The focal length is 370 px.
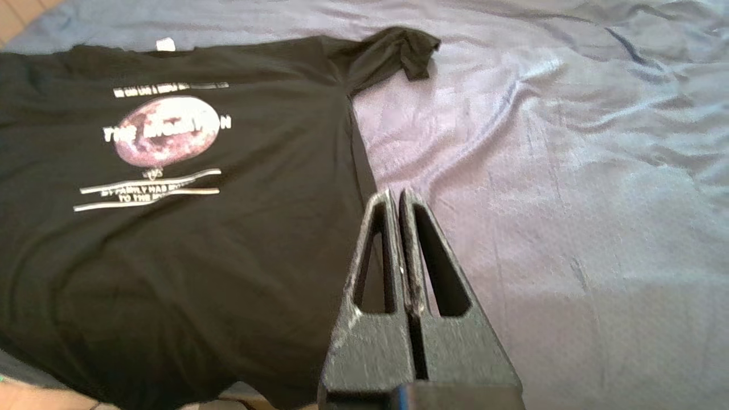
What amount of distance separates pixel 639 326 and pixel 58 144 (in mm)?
702

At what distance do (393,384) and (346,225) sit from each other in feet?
1.10

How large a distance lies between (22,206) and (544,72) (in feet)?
2.33

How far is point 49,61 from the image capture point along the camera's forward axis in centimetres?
55.3

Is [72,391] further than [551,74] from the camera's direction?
No

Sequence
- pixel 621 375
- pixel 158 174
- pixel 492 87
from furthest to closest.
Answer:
pixel 492 87
pixel 158 174
pixel 621 375

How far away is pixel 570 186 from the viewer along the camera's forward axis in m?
0.42

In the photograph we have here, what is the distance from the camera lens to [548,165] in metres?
0.44

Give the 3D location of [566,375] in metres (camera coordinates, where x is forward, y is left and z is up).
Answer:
(0.346, -0.192, -0.163)

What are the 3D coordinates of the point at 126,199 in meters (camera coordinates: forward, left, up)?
(0.417, 0.276, 0.007)

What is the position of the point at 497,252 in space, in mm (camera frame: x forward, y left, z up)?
(383, -138, -49)

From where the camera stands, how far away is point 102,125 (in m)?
0.49

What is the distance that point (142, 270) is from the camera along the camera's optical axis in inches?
14.66

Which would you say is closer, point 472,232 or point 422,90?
point 472,232

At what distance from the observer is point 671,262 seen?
37.8 centimetres

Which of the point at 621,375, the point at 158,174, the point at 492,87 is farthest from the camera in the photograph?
the point at 492,87

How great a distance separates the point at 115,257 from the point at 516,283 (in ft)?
1.36

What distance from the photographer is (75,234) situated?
394 millimetres

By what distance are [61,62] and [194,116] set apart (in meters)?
0.26

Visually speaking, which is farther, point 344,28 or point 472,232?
point 344,28

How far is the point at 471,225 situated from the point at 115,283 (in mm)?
377

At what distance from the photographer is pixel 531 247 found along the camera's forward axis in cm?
38.4

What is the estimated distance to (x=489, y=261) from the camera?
14.85 inches
